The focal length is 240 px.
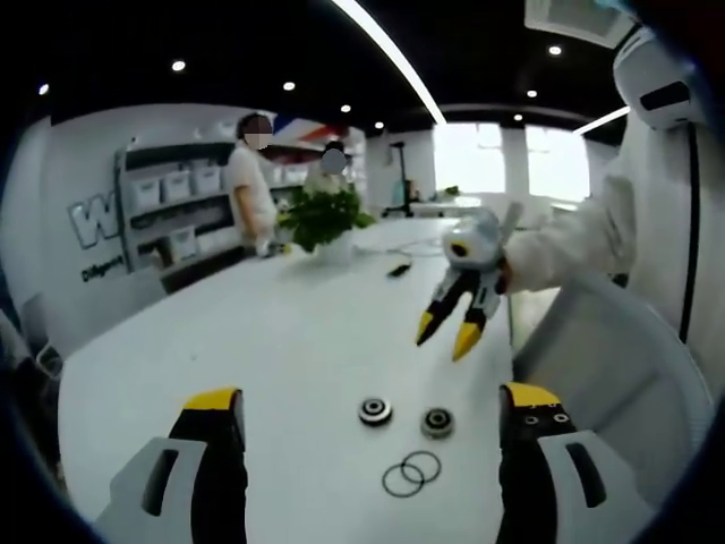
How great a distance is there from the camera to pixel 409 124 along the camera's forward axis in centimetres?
474.3

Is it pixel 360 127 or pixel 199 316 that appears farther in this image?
pixel 360 127

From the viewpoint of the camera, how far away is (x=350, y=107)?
389.0 centimetres

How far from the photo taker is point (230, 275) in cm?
94.6

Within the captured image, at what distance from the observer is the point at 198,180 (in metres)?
1.661

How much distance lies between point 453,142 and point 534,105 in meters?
2.113

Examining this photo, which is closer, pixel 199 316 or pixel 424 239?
pixel 199 316

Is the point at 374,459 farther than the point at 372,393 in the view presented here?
No

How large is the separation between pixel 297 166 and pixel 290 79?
4.859 feet

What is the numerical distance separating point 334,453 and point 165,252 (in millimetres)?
2457

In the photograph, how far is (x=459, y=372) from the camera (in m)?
0.338

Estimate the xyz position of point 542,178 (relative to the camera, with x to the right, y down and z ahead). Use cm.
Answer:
(382.2, -217.1, 392.6)

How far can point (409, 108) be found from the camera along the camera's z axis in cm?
394.4

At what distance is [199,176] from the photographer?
165.9cm

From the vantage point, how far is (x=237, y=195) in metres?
1.220

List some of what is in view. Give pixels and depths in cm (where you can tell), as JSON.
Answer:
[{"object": "wheels", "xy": [376, 411], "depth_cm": 26.7}, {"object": "rings", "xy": [411, 473]}]

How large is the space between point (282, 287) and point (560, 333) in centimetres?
75.2

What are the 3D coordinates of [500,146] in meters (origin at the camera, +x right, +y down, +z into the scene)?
(2.907, -2.867, 4.130)
